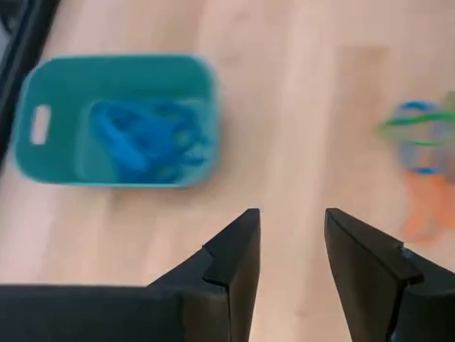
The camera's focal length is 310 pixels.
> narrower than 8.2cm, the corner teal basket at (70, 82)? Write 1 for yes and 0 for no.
0
